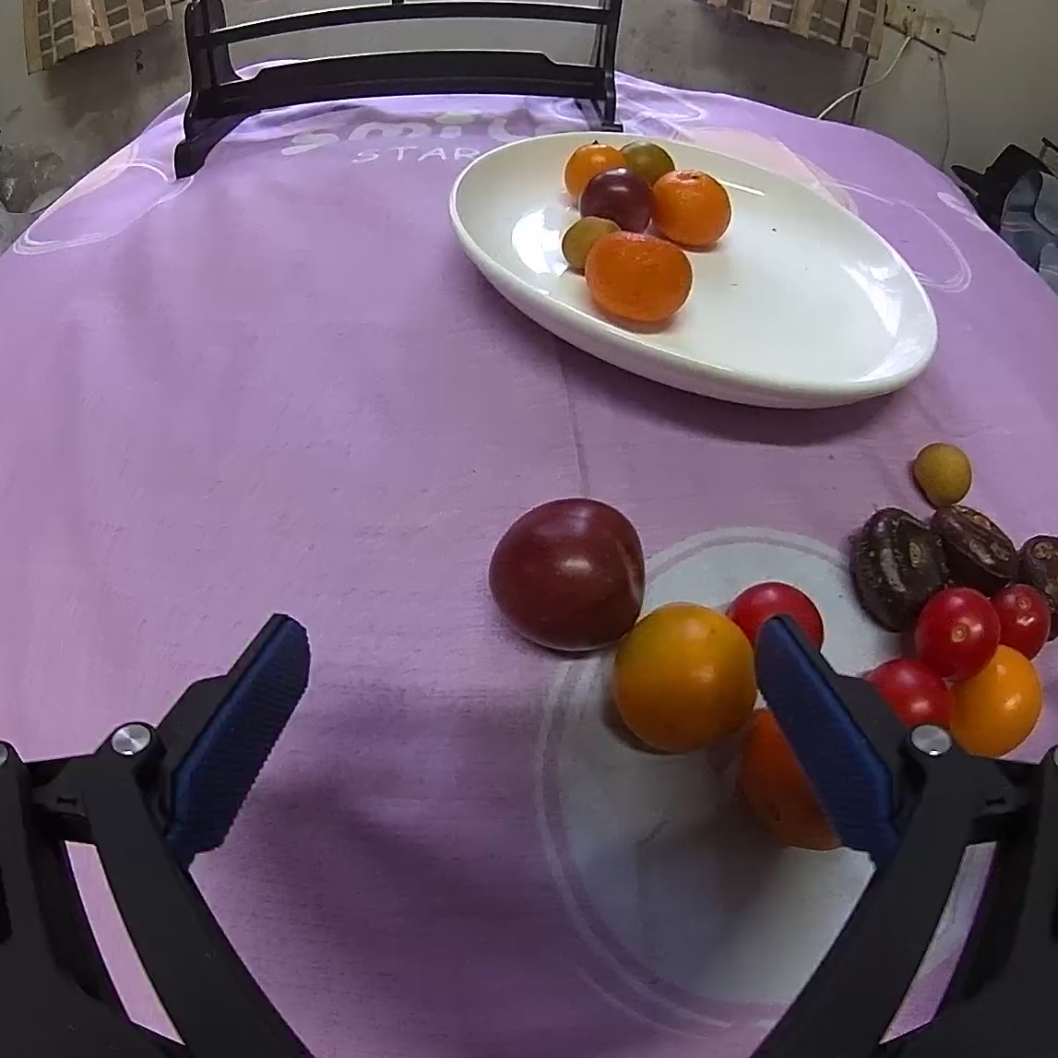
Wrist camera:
i need the depth for the orange tomato
I need it in mm.
Answer:
The orange tomato sits about 122 millimetres away.
i need the depth for the dark red plum
I need it in mm.
Answer:
The dark red plum sits about 134 millimetres away.
i need the depth for the white oval plate
I need it in mm.
Answer:
The white oval plate sits about 247 millimetres away.
